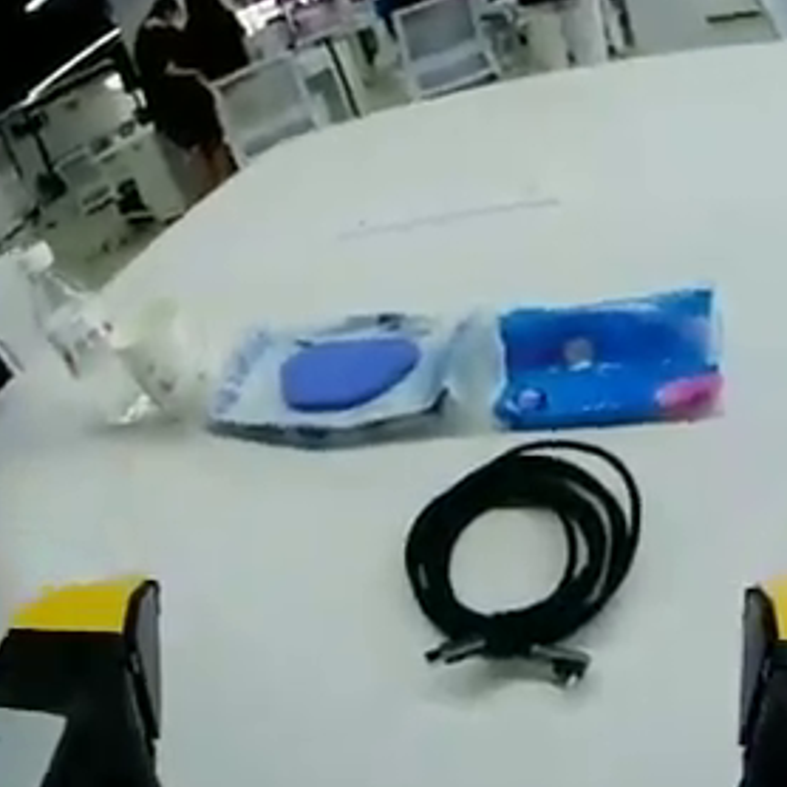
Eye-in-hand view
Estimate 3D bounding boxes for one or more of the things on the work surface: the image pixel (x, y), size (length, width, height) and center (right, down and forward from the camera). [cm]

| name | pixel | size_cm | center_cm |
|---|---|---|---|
| coiled black cable | [601, 530] | [12.5, 10.1, 2.0] | [5.5, 7.2, 26.5] |

